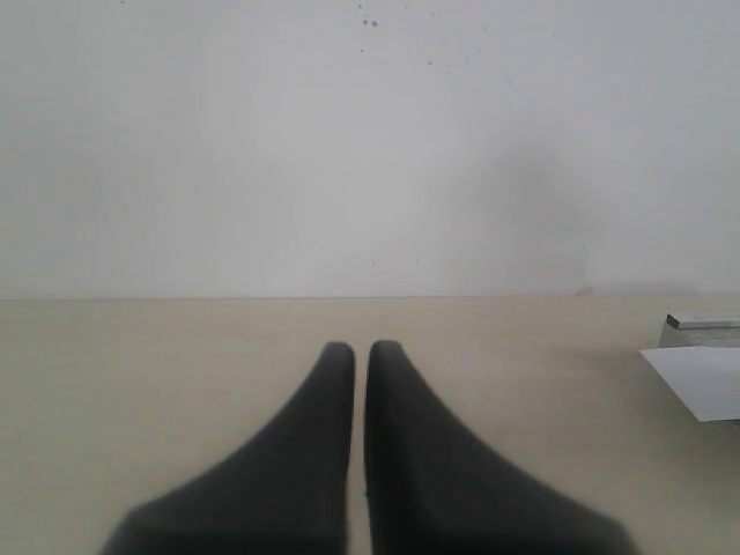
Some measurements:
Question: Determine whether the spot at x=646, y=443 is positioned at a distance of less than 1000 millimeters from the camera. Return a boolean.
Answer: true

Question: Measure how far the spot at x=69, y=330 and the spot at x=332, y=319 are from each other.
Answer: 282 millimeters

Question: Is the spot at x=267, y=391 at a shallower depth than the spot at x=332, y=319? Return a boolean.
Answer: true

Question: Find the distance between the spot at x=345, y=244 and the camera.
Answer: 685 millimeters

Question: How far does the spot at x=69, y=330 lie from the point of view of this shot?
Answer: 617 millimeters

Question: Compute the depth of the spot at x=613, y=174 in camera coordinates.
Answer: 675 millimeters

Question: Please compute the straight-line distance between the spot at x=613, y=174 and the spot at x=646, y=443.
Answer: 333 millimeters

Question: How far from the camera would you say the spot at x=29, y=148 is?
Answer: 620 millimeters

